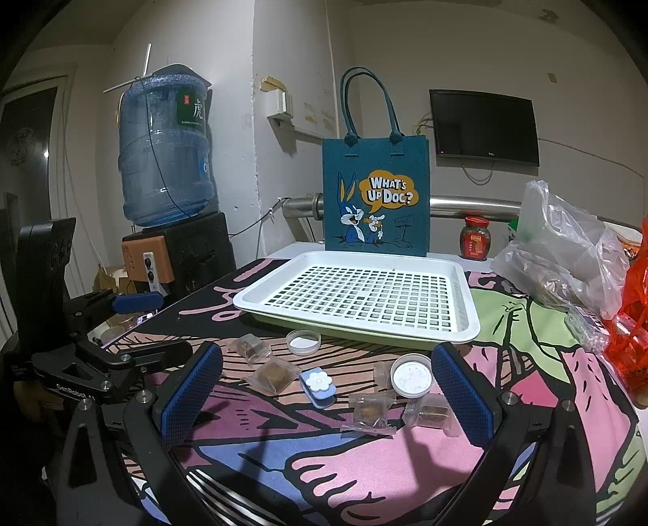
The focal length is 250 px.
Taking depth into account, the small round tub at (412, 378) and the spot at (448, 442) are 68 millimetres apart.
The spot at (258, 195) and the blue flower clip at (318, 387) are 567 millimetres apart.
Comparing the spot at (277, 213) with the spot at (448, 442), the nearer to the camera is the spot at (448, 442).
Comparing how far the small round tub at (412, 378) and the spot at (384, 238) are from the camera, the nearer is the small round tub at (412, 378).
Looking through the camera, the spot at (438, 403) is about 166 millimetres away.
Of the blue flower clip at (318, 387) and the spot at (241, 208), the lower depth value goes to the blue flower clip at (318, 387).
